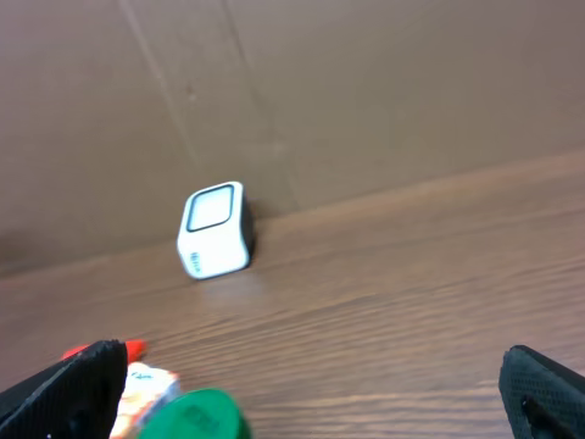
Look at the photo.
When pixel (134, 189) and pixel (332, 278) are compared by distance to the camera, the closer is pixel (332, 278).
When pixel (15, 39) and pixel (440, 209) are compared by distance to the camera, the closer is pixel (440, 209).
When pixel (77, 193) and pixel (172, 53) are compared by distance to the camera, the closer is pixel (172, 53).
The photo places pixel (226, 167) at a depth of 65 cm.
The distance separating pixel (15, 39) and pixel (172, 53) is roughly 25 cm.
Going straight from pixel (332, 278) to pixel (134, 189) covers 43 cm.
